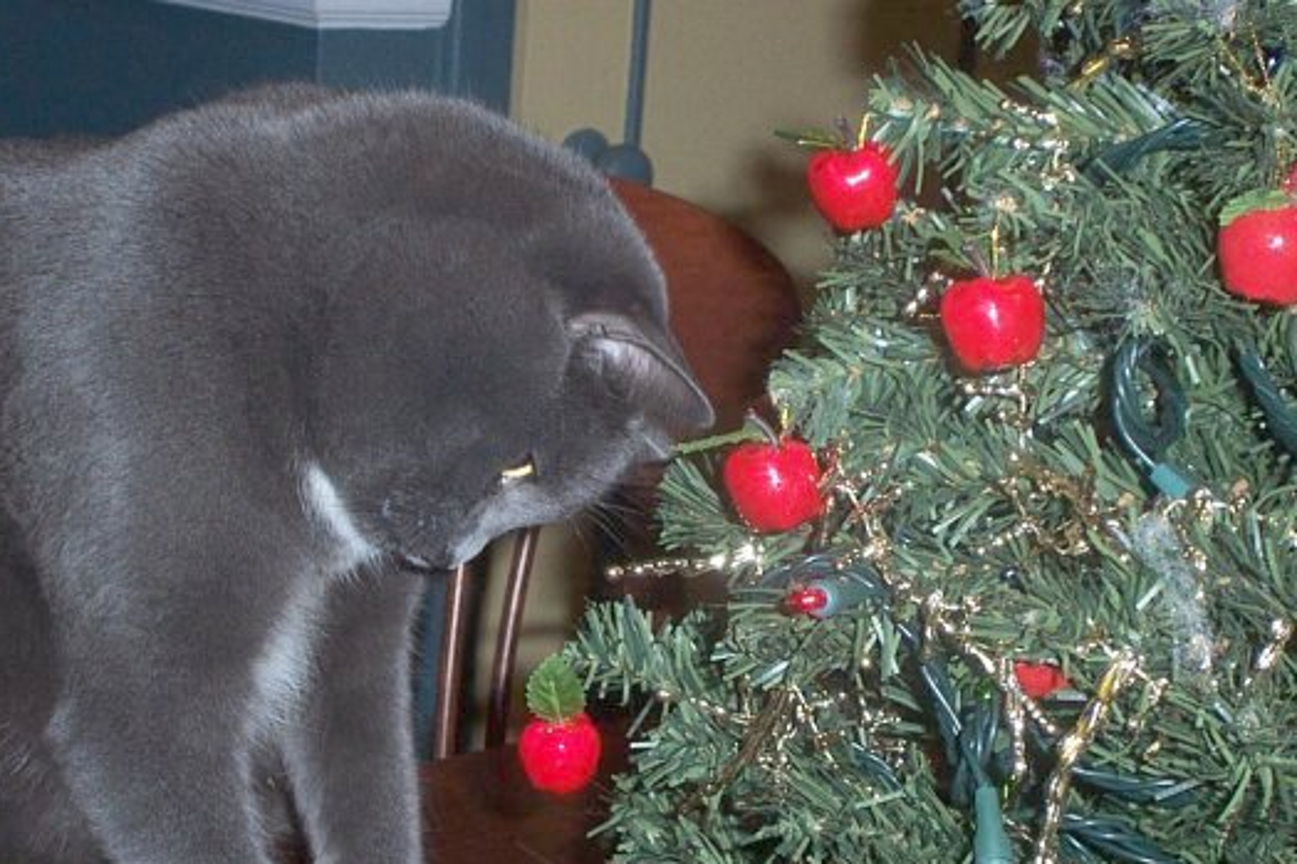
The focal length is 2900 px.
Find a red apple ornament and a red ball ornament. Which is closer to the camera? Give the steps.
Red apple ornament: pixel (558, 731), depth ≈ 96.3 cm
Red ball ornament: pixel (993, 323), depth ≈ 79.5 cm
Depths: 79.5 < 96.3
Answer: red ball ornament
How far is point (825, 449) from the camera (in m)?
0.87
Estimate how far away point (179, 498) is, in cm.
96.4
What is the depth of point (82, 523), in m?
0.97
